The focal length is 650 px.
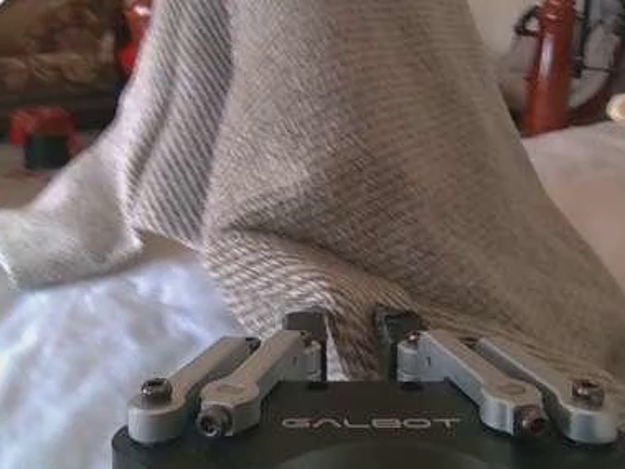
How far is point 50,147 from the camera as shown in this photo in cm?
298.6

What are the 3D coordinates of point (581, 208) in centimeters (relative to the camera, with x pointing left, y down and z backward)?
(-28.7, -2.8, -68.8)

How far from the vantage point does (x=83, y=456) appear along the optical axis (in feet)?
1.092

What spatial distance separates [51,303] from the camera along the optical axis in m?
0.470

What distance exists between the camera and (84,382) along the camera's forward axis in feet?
1.256

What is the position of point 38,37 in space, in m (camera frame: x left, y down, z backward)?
(1.702, -1.225, -3.920)

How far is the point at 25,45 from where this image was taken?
12.712 ft

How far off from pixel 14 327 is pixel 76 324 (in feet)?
0.131

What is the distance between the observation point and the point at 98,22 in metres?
4.076

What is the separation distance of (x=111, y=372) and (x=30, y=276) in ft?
0.477

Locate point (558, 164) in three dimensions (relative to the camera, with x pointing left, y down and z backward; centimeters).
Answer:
(-32.3, -9.3, -84.2)

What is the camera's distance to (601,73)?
288.1 centimetres

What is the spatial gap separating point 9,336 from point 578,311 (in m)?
0.343

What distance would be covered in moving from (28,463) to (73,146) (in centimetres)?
302.3

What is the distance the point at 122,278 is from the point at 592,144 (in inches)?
29.35

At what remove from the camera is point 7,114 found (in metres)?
3.382

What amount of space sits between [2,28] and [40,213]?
3.954 m

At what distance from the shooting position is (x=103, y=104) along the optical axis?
365.8 centimetres
